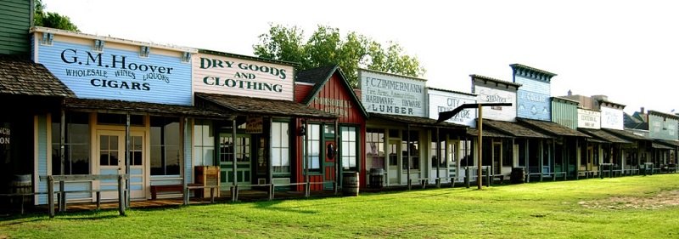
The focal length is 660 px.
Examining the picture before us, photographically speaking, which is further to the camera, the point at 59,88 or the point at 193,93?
the point at 193,93

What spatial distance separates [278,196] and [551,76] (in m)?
22.7

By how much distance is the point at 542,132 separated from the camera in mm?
31672

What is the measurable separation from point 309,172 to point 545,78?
1978 centimetres

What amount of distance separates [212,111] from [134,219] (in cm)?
461

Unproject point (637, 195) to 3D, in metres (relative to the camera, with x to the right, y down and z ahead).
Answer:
(8.99, 2.28, 19.89)

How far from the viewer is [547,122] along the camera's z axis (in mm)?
35219

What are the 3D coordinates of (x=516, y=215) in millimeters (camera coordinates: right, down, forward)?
(3717, 2014, 13859)

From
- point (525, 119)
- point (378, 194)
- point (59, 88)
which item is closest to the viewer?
point (59, 88)

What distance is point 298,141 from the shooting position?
2020cm

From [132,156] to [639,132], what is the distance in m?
40.9

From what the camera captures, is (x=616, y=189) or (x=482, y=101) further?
(x=482, y=101)

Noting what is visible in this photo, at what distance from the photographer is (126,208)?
45.2 ft

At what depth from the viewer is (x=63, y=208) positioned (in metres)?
13.0

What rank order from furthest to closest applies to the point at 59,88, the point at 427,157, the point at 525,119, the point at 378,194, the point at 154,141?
the point at 525,119 > the point at 427,157 > the point at 378,194 > the point at 154,141 > the point at 59,88

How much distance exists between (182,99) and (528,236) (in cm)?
996

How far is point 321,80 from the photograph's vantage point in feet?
68.6

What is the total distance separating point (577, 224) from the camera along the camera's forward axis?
40.0 ft

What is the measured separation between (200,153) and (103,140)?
284 cm

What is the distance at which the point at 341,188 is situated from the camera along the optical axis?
20609mm

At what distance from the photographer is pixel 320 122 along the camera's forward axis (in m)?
20.7

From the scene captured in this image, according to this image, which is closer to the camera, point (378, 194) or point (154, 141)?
point (154, 141)

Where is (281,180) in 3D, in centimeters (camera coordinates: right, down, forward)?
(-176, 185, 2002)
